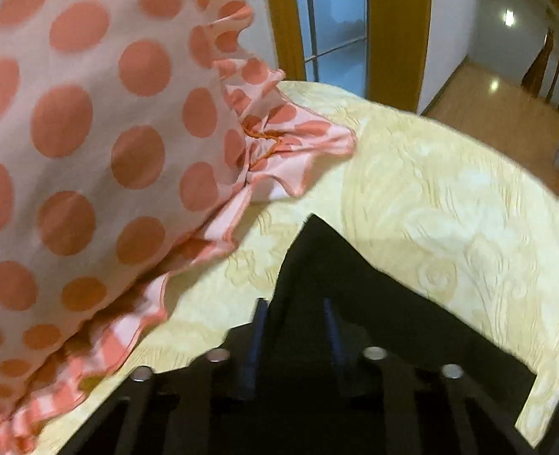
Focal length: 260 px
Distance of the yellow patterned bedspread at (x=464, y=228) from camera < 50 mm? Nope.
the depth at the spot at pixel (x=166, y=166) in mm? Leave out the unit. 110
